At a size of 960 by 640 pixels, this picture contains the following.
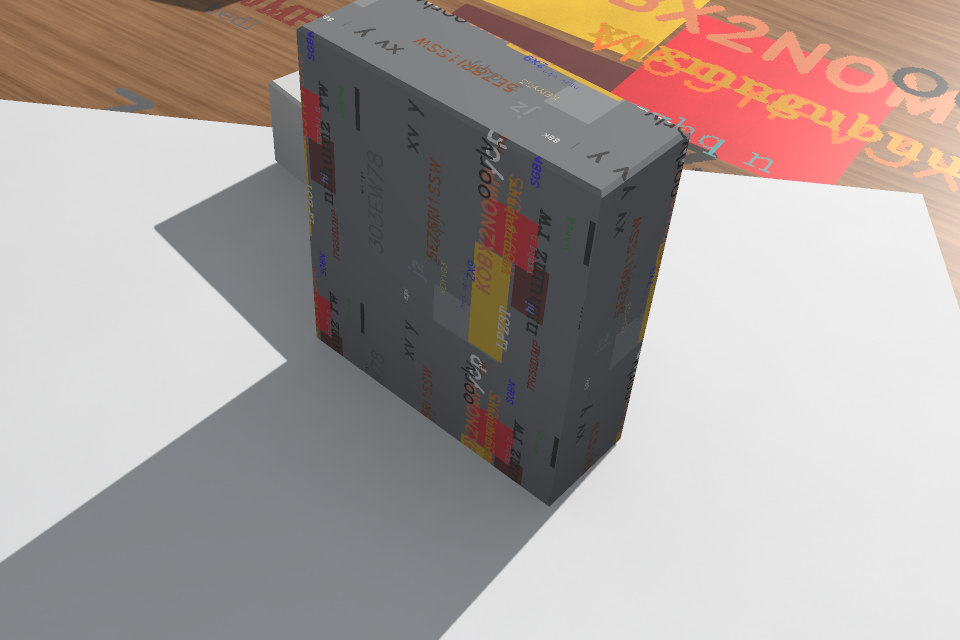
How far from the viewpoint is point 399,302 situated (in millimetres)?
229

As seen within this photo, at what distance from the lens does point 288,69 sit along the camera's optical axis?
13.85 inches

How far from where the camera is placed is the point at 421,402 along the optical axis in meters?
0.244

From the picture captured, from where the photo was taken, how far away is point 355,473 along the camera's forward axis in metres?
0.235

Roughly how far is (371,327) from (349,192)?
0.115 ft

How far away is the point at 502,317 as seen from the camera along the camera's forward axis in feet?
0.681

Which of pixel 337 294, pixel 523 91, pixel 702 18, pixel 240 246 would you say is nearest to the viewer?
pixel 523 91

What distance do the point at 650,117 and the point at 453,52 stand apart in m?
0.039

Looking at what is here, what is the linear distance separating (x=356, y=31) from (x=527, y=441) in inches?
3.45

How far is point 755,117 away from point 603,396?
161mm

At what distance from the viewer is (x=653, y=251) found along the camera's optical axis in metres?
0.202

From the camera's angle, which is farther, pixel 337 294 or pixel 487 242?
pixel 337 294

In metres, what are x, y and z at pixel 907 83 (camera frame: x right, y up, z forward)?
(0.144, 0.080, 0.368)

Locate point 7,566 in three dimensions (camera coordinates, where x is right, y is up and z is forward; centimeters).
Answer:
(-9.3, -4.8, 21.4)

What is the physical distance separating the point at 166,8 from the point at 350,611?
24.5cm

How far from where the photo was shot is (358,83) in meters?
0.201

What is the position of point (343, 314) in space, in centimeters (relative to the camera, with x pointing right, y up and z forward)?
(-3.1, 0.1, 24.8)

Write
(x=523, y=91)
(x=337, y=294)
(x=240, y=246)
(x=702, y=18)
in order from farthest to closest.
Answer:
(x=702, y=18)
(x=240, y=246)
(x=337, y=294)
(x=523, y=91)

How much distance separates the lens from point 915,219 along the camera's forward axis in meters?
0.311

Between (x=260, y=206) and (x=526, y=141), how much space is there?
13.4cm

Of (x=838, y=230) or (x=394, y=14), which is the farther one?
(x=838, y=230)

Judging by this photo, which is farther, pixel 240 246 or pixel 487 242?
pixel 240 246

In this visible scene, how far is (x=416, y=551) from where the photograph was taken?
0.222 metres
